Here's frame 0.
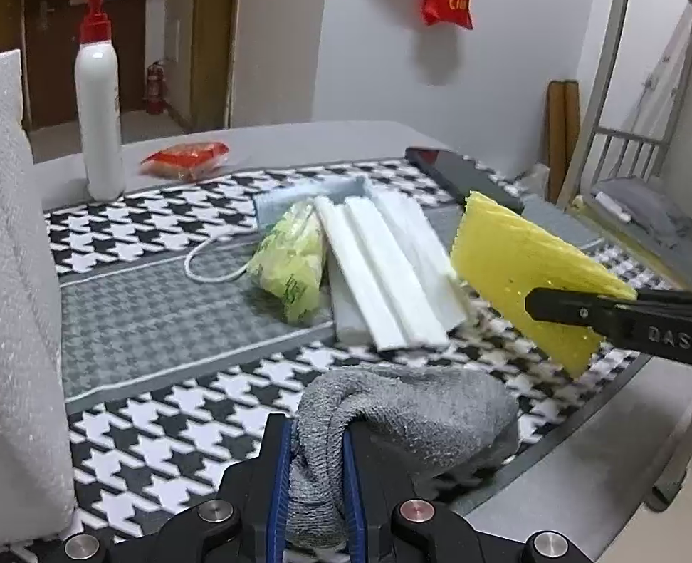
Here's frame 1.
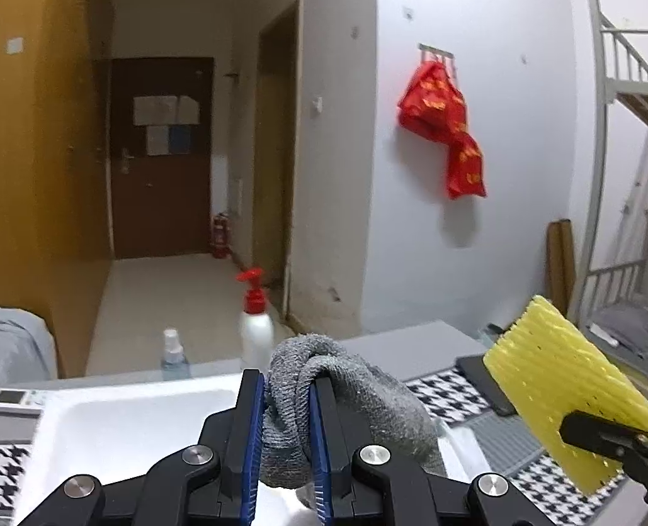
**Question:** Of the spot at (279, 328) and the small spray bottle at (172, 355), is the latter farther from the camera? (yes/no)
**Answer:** no

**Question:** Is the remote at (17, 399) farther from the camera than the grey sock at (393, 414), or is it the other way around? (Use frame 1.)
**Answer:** remote

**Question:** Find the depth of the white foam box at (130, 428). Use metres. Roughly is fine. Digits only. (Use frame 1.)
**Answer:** 0.26

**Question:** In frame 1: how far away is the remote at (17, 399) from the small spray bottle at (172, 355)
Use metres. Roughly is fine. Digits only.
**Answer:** 0.27

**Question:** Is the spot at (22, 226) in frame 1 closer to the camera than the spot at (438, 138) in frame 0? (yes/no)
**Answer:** yes

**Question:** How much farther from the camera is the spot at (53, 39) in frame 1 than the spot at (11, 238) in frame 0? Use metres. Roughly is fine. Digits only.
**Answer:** 0.95

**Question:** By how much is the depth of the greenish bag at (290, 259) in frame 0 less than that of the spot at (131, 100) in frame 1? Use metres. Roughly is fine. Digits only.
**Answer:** 2.97

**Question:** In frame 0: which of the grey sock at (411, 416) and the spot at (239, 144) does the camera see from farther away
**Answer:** spot at (239, 144)

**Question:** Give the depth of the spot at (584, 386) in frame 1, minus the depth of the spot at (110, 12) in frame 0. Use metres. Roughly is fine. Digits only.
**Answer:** -2.57

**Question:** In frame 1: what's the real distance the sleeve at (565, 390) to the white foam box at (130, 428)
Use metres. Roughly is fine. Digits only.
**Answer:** 0.30

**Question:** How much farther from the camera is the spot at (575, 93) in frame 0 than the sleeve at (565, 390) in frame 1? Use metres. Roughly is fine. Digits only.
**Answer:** 1.86

